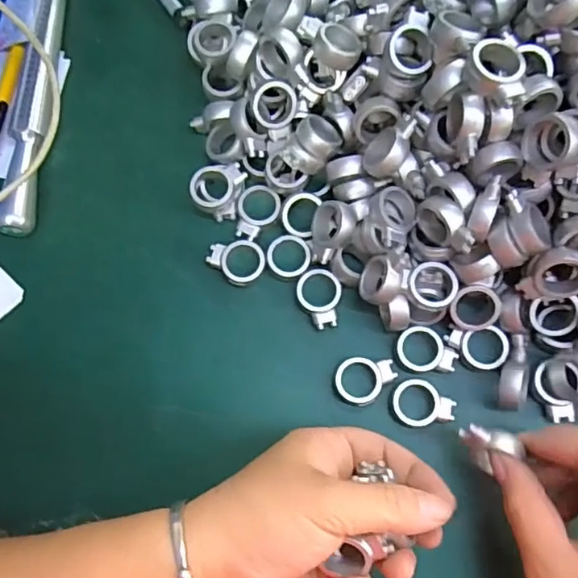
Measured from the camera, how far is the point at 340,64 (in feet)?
1.013

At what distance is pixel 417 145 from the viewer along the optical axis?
1.005 ft

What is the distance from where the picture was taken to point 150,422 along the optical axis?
1.005 feet

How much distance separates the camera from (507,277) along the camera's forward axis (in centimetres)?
31.5

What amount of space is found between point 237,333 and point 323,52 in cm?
16.1

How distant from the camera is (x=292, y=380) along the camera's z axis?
314 mm

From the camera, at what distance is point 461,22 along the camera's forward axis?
290 mm

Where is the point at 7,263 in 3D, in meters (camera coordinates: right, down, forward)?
(-0.173, -0.016, 0.331)

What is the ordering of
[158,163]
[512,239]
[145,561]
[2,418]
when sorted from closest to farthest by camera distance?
[145,561]
[512,239]
[2,418]
[158,163]

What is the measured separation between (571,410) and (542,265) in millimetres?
84

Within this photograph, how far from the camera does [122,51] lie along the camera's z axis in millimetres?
369

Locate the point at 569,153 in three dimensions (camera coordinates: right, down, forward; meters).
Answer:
(0.130, -0.062, 0.266)

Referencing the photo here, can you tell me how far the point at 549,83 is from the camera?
0.881ft

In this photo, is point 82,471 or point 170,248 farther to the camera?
point 170,248

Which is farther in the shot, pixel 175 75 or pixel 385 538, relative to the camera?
pixel 175 75

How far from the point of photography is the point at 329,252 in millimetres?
312

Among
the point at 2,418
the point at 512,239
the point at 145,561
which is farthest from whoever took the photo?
the point at 2,418

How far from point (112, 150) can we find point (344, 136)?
0.472ft

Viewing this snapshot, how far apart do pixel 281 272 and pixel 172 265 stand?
0.217 ft

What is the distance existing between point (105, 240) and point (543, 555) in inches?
11.03

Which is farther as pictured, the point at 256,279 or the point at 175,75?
the point at 175,75

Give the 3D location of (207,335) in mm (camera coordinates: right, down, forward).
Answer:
(-48, 28, 317)
